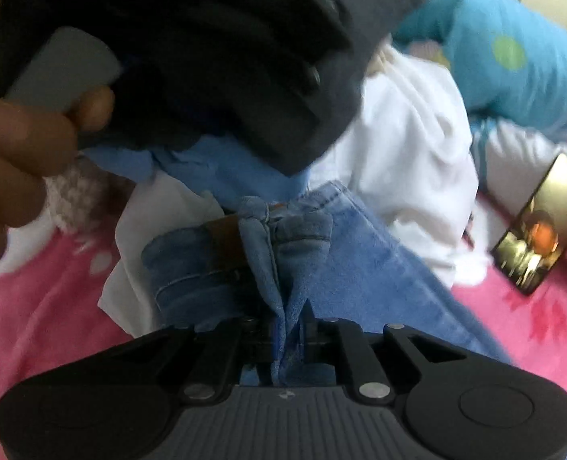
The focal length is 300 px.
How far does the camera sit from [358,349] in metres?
0.074

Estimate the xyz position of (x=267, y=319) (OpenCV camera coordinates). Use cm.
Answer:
(-0.6, 3.1, 9.9)

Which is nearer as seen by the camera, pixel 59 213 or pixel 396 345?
pixel 396 345

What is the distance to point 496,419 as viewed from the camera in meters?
0.038

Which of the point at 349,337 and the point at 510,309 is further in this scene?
the point at 510,309

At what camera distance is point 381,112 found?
0.734ft

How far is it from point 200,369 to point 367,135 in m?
0.216

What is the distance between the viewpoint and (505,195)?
0.295 meters

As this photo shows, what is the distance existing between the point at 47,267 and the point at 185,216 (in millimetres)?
108

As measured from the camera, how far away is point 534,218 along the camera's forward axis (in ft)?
0.787

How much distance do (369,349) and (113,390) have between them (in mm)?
65

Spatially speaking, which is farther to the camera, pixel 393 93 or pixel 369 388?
pixel 393 93

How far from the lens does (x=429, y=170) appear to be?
0.216 metres

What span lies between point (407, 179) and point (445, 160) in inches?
1.44

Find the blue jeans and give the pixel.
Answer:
(290,239)

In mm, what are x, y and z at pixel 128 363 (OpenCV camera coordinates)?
(-38, 32, 61)

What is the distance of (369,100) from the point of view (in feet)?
0.727

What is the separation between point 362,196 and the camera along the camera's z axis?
22.2 centimetres
